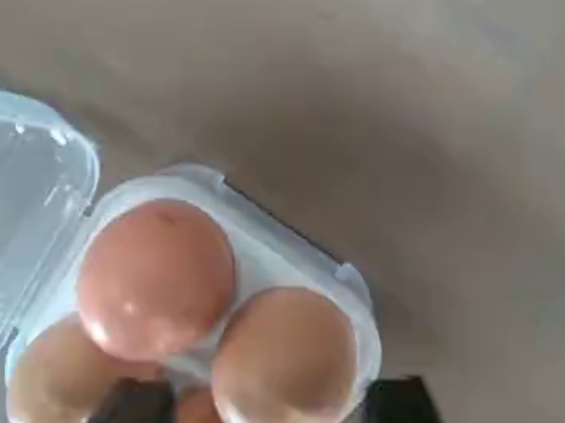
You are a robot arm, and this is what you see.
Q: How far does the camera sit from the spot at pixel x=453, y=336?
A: 22.0 centimeters
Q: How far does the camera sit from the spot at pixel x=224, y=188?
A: 20.9 centimeters
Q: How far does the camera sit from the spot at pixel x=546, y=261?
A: 20.9 centimeters
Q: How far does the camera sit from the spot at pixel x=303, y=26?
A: 19.8 centimeters
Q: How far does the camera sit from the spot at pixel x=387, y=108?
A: 20.1 centimeters
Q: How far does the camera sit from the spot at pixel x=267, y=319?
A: 18.0 centimeters
